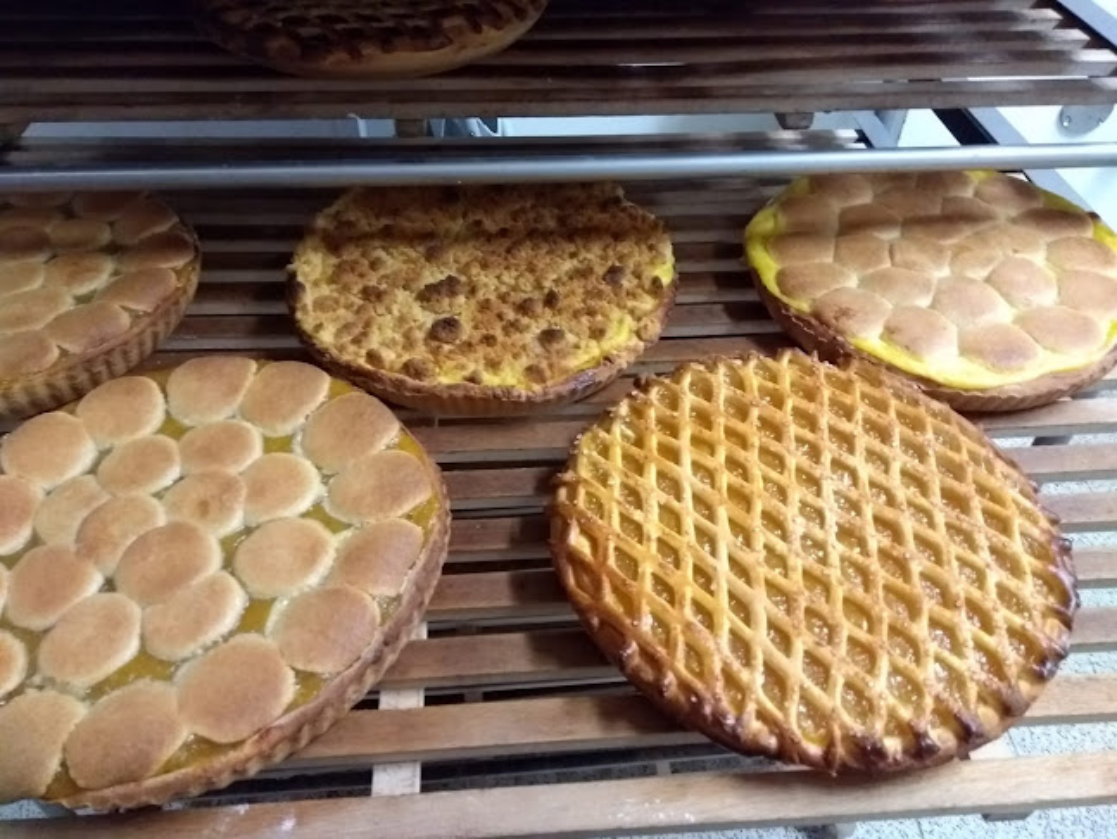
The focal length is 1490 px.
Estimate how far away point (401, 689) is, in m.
0.80
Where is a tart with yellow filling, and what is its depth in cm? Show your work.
Pixel: (484, 292)
Edges: (290, 299), (674, 285)
Span in pixels = sqrt((674 - 290)**2 + (299 - 285)**2) = 384 px
Actual span ~ 25.0 cm
Depth = focal length * actual span / span in pixels = 1490 * 25.0 / 384 = 97.0 cm
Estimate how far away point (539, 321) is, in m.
0.95
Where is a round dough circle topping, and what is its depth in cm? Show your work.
Pixel: (126, 736)
Edges: (71, 775), (176, 698)
Span in pixels = sqrt((176 - 71)**2 + (775 - 698)**2) = 130 px
Actual span ~ 6.4 cm
Depth = focal length * actual span / span in pixels = 1490 * 6.4 / 130 = 73.4 cm
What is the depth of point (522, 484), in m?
0.90
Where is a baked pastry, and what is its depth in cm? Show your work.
Pixel: (812, 563)
Edges: (563, 475), (1066, 651)
Span in pixels = sqrt((1066 - 563)**2 + (651 - 475)**2) = 533 px
Actual span ~ 29.2 cm
Depth = focal length * actual span / span in pixels = 1490 * 29.2 / 533 = 81.6 cm
